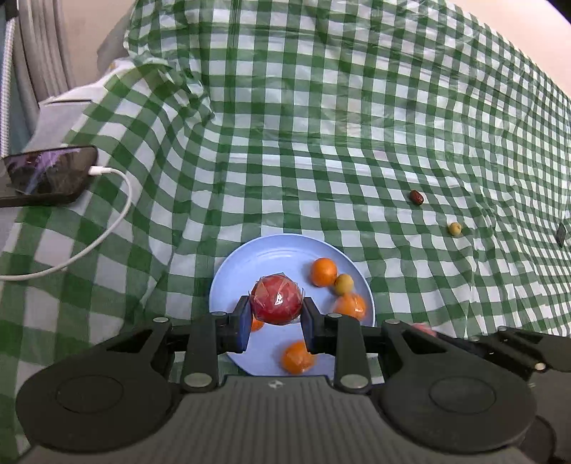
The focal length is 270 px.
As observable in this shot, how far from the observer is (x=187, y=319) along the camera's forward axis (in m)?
0.295

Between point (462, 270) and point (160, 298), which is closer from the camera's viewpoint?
point (160, 298)

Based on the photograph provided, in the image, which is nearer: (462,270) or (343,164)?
(462,270)

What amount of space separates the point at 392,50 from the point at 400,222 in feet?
1.330

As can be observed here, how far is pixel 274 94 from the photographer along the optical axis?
0.496 metres

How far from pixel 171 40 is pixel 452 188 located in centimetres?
71.0

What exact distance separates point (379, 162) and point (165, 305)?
1.633ft

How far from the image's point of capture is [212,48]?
0.423 m

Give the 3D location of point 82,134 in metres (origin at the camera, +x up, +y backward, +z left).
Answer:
(0.128, -0.242, 0.238)

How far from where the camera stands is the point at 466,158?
1.825 ft

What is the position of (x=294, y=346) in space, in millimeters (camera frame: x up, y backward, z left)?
(-116, -268, -18)

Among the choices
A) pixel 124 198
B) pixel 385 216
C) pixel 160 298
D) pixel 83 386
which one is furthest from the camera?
pixel 385 216

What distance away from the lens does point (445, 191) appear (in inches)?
20.30

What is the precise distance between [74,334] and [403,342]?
0.215m

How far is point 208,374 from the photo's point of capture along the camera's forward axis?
0.062 m

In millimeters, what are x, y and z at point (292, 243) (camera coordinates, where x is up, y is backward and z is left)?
(-6, -366, -21)

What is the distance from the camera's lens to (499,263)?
0.399 meters

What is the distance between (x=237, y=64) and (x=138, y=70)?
21.5 centimetres

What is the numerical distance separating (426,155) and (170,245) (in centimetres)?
60.0

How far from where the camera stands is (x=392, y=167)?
53.4cm

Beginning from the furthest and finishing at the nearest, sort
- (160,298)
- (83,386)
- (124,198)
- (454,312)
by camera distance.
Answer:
(454,312), (160,298), (124,198), (83,386)

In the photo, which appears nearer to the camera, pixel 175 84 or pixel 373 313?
pixel 373 313

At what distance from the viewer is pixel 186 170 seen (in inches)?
16.28
